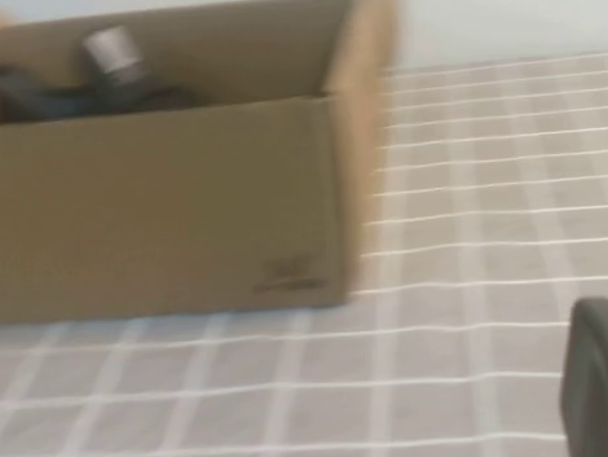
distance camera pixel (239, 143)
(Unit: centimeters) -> 38.5
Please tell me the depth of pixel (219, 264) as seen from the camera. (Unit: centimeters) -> 42.9
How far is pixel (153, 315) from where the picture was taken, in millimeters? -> 454
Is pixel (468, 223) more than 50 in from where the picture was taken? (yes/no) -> no
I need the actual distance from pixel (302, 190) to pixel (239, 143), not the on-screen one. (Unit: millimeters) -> 40
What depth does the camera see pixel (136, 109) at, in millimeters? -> 539
